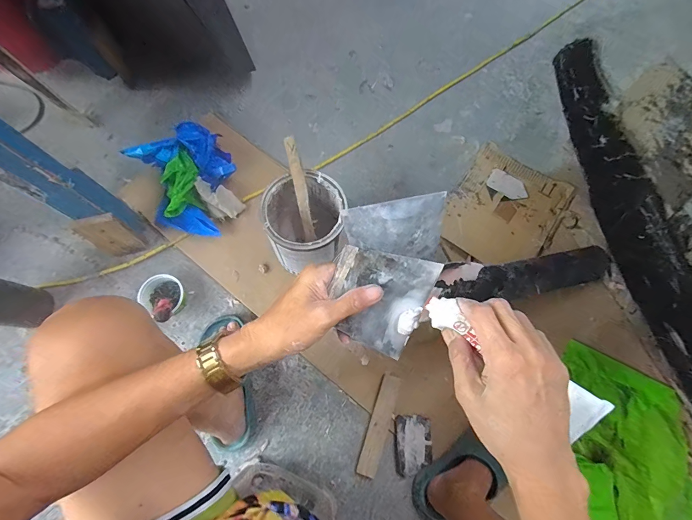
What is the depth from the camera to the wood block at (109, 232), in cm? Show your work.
Opposite edges: (71, 223), (146, 246)
Physical span across the line of sight ≈ 16.9 cm
Apparent span = √((146 − 71)² + (246 − 223)²) = 78 px
Focal length ≈ 350 px
Depth = focal length × physical span / apparent span = 350 × 16.9 / 78 = 75.8 cm
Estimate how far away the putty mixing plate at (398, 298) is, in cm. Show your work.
Opposite edges: (408, 256), (367, 347)
Physical span across the line of sight ≈ 9.5 cm
Apparent span = √((408 − 367)² + (347 − 256)²) = 100 px
Depth = focal length × physical span / apparent span = 350 × 9.5 / 100 = 33.2 cm
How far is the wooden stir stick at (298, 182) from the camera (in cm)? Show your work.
Opposite edges: (289, 136), (312, 240)
Physical span across the line of sight ≈ 21.0 cm
Apparent span = √((312 − 289)² + (240 − 136)²) = 107 px
Depth = focal length × physical span / apparent span = 350 × 21.0 / 107 = 68.7 cm
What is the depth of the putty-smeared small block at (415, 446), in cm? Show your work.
Opposite edges: (410, 414), (412, 477)
Physical span across the line of sight ≈ 13.0 cm
Apparent span = √((412 − 410)² + (477 − 414)²) = 63 px
Depth = focal length × physical span / apparent span = 350 × 13.0 / 63 = 72.2 cm
